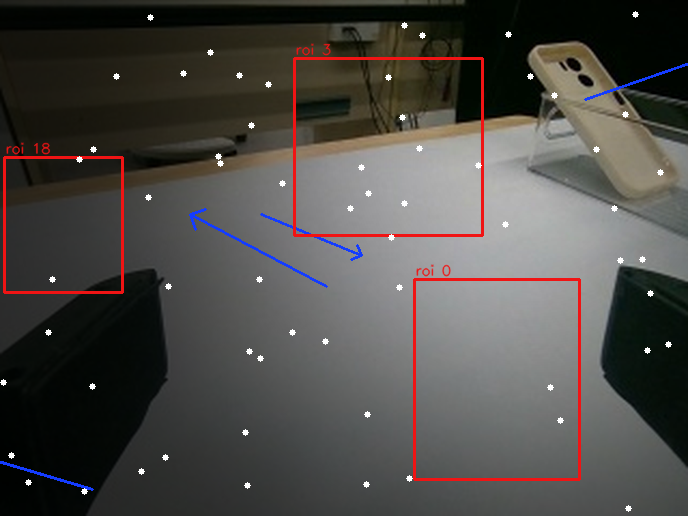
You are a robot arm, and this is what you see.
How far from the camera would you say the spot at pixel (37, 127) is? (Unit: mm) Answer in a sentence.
As far as I can tell, the spot at pixel (37, 127) is 1217 mm from the camera.
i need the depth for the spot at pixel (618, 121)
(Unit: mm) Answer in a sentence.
The estimated depth of the spot at pixel (618, 121) from the camera is 440 mm.
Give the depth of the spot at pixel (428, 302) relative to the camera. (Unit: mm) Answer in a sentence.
The z-distance from the camera to the spot at pixel (428, 302) is 272 mm.
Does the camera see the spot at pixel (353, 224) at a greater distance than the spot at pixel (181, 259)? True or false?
True
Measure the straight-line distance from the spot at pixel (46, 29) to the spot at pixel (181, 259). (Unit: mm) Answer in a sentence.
Between the spot at pixel (46, 29) and the spot at pixel (181, 259), the distance is 856 mm.
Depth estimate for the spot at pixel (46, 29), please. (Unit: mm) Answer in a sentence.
From the lens, the spot at pixel (46, 29) is about 873 mm away.
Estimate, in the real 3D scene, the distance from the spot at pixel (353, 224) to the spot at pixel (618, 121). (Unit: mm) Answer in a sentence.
The direct distance between the spot at pixel (353, 224) and the spot at pixel (618, 121) works out to 284 mm.
